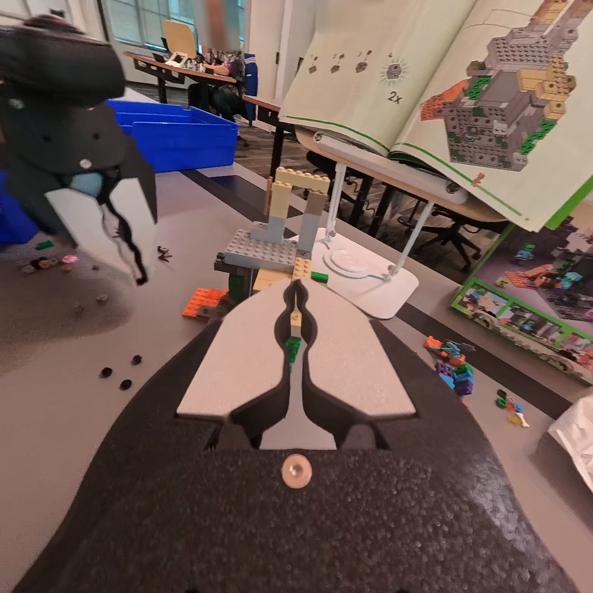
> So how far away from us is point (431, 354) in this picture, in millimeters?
~314 millimeters
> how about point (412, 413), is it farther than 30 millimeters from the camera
yes
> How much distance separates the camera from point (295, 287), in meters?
~0.12 meters
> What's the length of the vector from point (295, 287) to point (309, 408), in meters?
~0.06 meters
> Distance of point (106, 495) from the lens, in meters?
~0.05 meters
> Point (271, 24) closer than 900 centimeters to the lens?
yes
